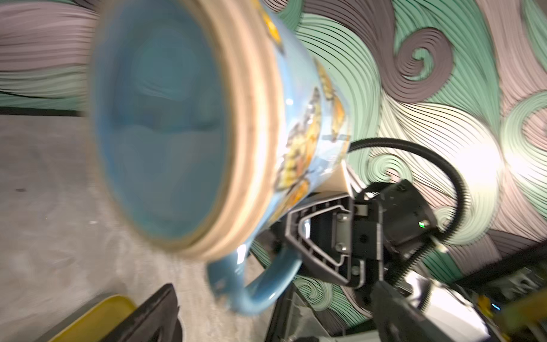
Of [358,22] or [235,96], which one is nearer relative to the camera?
[235,96]

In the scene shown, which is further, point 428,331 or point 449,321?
point 449,321

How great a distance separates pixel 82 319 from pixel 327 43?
0.736 meters

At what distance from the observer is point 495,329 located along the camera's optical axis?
0.307 metres

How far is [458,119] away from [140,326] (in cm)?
71.4

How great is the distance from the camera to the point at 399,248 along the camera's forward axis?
23.1cm

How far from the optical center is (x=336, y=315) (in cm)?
73.8

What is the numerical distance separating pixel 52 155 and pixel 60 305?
0.272m

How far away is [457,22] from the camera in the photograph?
481 mm

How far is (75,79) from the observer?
18.79 inches

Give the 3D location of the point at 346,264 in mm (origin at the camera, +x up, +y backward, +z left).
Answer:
(-66, -152, -55)

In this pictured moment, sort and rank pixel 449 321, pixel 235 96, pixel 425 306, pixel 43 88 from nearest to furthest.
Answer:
1. pixel 235 96
2. pixel 425 306
3. pixel 449 321
4. pixel 43 88

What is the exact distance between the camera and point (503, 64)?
475 mm

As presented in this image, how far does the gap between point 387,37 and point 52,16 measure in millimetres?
711

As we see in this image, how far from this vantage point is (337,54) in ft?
1.846

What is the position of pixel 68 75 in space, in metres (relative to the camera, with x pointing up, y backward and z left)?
(0.203, -0.464, 0.465)

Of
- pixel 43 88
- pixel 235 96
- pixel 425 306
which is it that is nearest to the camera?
pixel 235 96

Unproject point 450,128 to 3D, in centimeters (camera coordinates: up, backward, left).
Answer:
(10.5, -53.1, -46.3)

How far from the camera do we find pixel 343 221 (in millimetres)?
162

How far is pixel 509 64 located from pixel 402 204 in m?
0.551

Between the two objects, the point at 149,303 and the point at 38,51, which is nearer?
the point at 149,303

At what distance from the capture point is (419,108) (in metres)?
0.541

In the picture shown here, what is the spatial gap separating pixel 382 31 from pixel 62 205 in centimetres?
78.5
